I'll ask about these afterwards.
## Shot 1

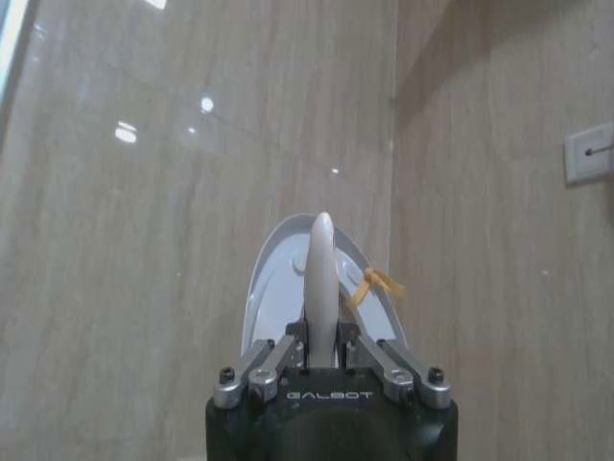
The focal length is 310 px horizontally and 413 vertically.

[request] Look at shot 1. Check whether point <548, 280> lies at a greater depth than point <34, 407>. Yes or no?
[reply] Yes.
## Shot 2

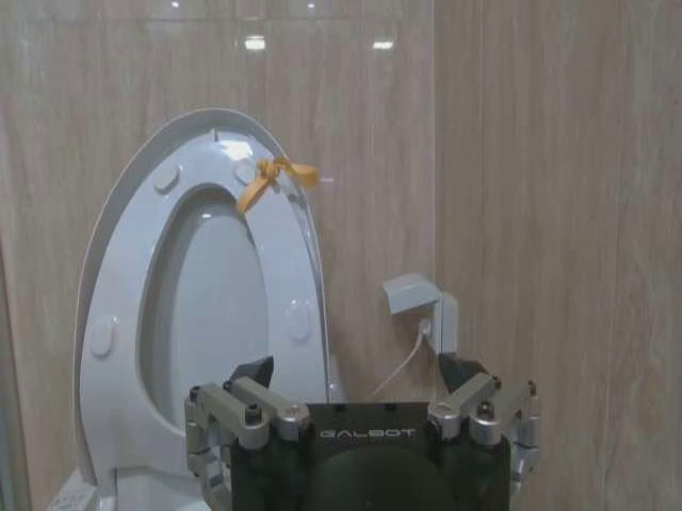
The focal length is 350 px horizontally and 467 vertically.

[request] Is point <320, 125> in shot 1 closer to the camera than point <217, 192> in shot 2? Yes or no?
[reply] No.
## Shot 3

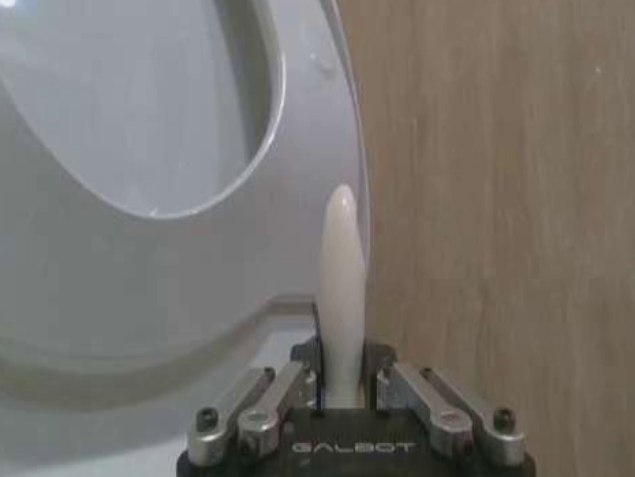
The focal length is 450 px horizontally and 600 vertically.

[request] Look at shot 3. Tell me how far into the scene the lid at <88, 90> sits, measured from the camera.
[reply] 30.7 cm.
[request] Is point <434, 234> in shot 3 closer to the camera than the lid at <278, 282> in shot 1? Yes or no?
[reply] No.
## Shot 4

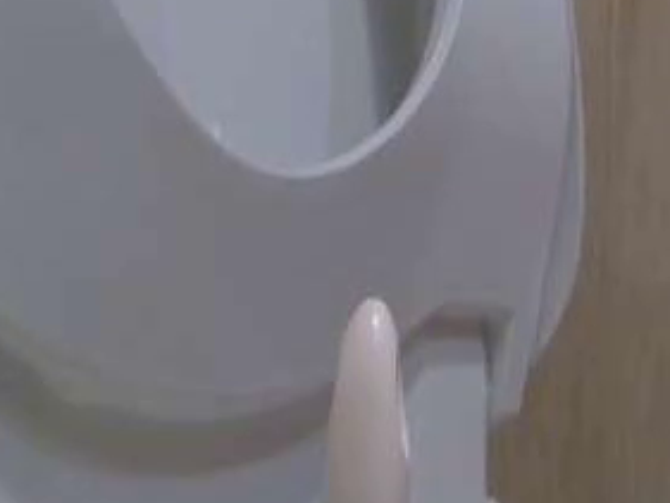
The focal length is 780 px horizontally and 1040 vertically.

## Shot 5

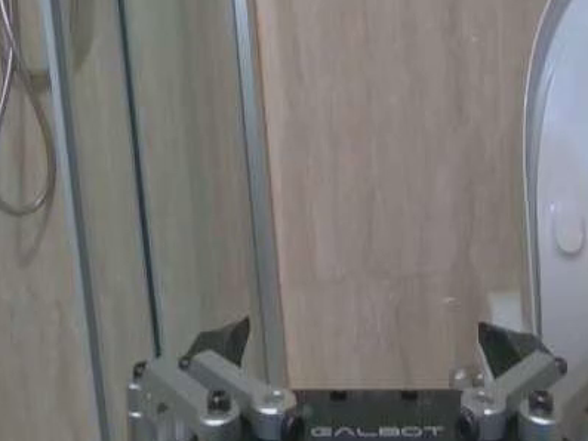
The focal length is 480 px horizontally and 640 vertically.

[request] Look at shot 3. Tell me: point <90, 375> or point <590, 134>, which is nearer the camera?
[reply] Point <90, 375>.
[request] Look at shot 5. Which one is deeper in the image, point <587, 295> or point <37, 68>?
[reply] Point <37, 68>.
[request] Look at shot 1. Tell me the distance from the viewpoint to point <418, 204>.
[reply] 109.9 cm.
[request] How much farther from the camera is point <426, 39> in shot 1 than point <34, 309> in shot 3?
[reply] 98.1 cm.
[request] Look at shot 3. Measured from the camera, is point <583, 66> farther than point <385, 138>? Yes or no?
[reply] No.
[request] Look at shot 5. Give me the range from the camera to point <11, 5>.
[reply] 95.7 cm.
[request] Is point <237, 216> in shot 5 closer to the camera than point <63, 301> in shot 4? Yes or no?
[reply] No.
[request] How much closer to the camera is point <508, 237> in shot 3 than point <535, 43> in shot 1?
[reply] 27.9 cm.
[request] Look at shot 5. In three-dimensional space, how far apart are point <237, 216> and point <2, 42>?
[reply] 54.4 cm.
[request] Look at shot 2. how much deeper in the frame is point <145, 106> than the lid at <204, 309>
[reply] 23.4 cm.
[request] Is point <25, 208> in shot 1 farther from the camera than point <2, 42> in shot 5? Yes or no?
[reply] No.
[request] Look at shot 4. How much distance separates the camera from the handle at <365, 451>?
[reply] 18.9 cm.
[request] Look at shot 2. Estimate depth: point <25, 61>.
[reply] 79.6 cm.
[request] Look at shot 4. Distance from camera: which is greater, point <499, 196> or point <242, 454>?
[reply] Point <499, 196>.
